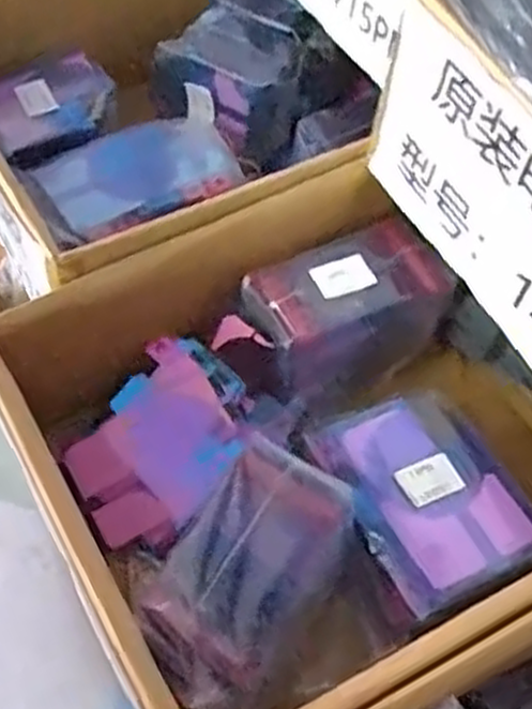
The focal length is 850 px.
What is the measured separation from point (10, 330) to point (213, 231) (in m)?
0.11

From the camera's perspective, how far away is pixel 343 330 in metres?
0.44

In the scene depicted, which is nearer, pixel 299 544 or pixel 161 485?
pixel 299 544

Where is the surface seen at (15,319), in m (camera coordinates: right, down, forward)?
(-0.118, -0.016, 0.391)

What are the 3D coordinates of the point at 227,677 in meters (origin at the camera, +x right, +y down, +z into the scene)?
(-0.016, 0.129, 0.338)

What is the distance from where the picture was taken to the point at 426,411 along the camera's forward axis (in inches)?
17.11

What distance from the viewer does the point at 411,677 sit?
320 millimetres

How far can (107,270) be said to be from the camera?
16.05 inches

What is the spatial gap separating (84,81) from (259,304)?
0.22 metres

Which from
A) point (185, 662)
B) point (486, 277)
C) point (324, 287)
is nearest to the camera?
point (185, 662)

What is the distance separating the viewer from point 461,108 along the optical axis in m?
0.36

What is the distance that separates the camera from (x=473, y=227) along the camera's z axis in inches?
15.13

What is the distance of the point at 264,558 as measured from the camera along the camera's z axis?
1.168 ft

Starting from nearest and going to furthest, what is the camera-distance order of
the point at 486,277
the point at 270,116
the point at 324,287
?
the point at 486,277 < the point at 324,287 < the point at 270,116

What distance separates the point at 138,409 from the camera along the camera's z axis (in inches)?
17.63

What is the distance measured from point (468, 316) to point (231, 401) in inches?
5.72

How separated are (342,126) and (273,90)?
0.07 meters

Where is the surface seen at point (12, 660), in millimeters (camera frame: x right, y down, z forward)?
(-127, 153, 412)

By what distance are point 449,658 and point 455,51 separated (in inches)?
9.23

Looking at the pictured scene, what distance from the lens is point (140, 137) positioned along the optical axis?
20.65 inches

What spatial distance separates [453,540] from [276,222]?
0.18m

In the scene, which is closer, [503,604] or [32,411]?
[503,604]

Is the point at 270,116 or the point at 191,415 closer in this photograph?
the point at 191,415
